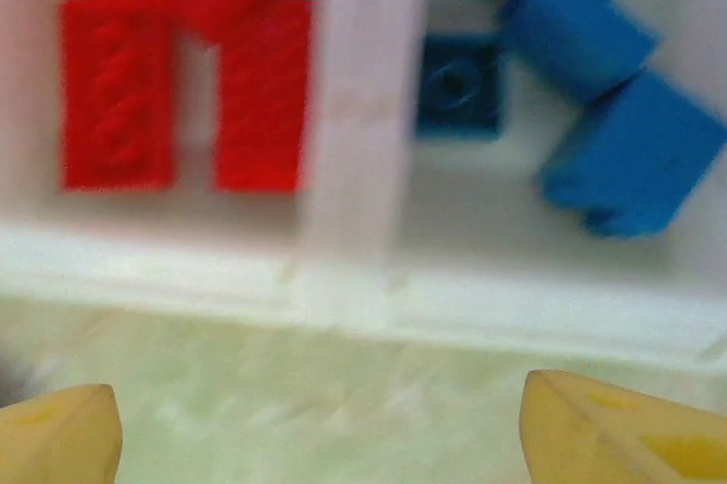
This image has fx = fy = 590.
Query: After rotating the picture half a turn, is the blue lego at (460, 83) on the right or left of the red lego at (265, 53)?
Result: Left.
Query: Suppose the red lego at (265, 53) got nudged directly away from the blue lego at (460, 83). Would it move to the right or left in the image?
Result: Left.
